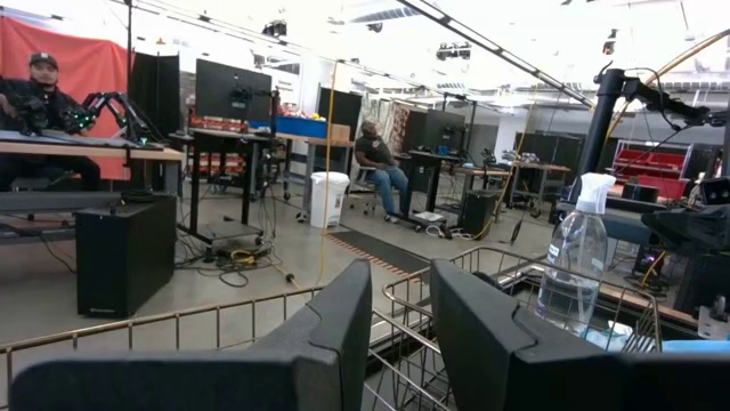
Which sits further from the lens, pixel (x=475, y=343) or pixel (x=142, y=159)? Pixel (x=142, y=159)
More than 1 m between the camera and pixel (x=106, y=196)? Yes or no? Yes
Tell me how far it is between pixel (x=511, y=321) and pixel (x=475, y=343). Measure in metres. 0.01 m
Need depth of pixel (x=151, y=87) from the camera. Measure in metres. 3.53 m
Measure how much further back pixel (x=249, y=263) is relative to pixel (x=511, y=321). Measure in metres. 2.87 m
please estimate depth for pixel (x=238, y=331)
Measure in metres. 2.04 m
